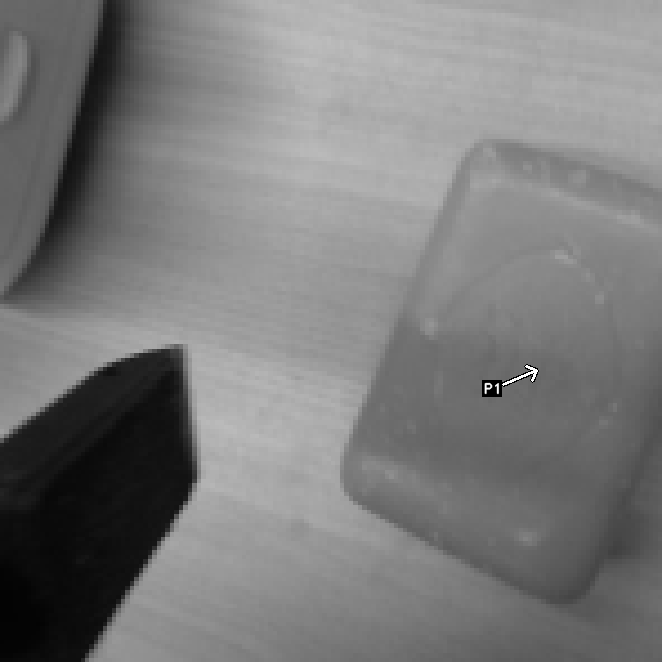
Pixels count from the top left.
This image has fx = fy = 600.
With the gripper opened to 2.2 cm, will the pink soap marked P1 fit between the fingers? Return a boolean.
False
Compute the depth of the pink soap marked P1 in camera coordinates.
Estimated at 10.6 cm.
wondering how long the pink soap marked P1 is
Somewhere around 7.4 cm.
